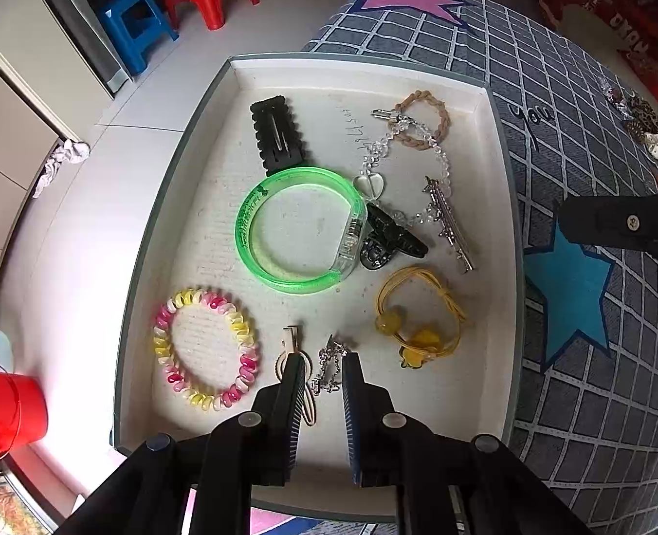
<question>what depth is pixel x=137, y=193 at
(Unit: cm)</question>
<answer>84.6</answer>
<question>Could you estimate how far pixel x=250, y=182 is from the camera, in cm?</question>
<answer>19.2</answer>
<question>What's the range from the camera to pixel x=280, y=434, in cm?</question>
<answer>7.1</answer>
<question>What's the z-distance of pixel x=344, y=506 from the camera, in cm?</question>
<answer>11.6</answer>
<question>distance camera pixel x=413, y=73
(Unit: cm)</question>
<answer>19.2</answer>
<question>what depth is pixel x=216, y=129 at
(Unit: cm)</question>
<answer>20.1</answer>
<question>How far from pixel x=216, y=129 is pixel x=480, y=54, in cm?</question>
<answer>29.6</answer>
